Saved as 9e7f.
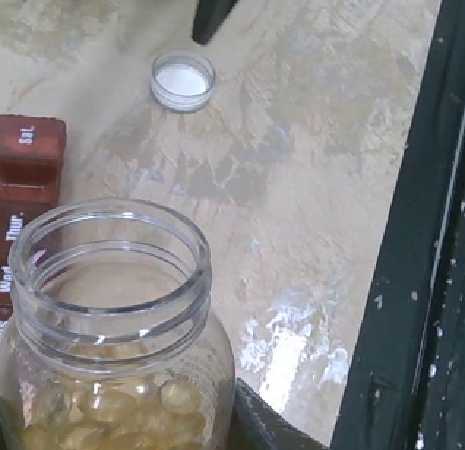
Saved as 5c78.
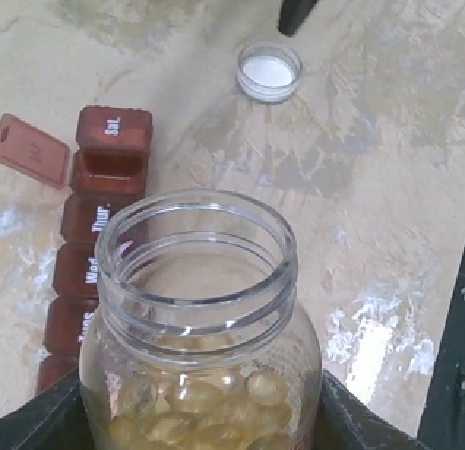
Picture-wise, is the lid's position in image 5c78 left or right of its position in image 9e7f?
right
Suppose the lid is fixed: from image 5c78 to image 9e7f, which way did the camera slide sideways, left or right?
right
